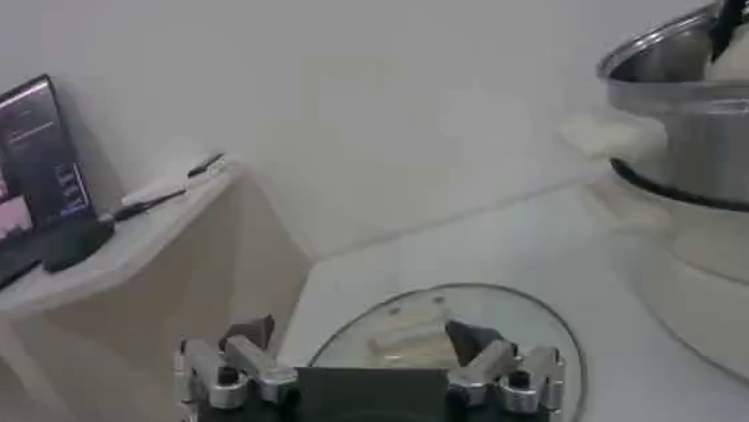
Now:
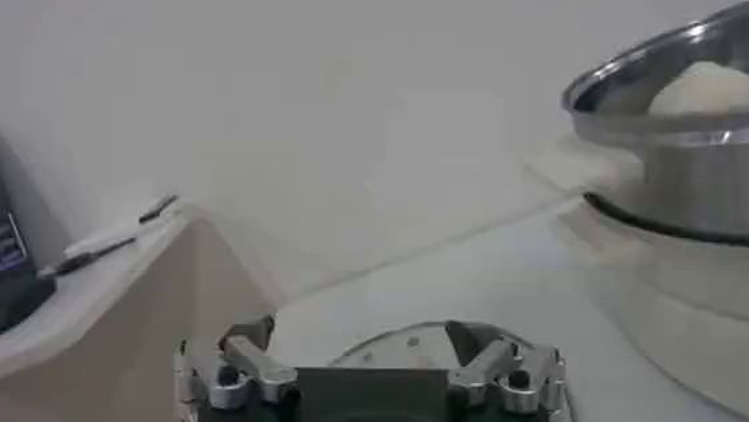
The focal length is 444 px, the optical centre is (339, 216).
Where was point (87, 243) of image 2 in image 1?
[142, 193]
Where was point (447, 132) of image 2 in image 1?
[488, 99]
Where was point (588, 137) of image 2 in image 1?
[620, 106]
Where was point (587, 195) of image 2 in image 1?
[614, 163]
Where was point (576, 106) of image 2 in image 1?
[612, 75]
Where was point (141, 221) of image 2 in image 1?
[190, 175]
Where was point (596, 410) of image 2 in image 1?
[607, 371]
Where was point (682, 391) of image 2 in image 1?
[695, 359]
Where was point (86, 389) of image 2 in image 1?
[138, 327]
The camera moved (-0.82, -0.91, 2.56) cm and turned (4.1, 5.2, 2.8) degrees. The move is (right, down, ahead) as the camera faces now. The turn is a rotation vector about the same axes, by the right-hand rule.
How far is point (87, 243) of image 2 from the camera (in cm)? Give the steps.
Same point in image 1: (142, 193)
Lens distortion: small
With the camera's turn undone = (142, 193) rotated by (-4.1, -5.2, -2.8) degrees = (92, 236)
Parallax in y = 236 - 243 = -7 px, too small to triangulate
Depth by eye ~ 64.8 cm
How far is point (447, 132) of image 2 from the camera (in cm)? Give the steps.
Same point in image 1: (488, 99)
Lens distortion: small
With the camera's turn undone = (488, 99) rotated by (-4.1, -5.2, -2.8) degrees = (438, 129)
Parallax in x = 438 - 447 = -9 px, too small to triangulate
Depth by eye ~ 65.0 cm
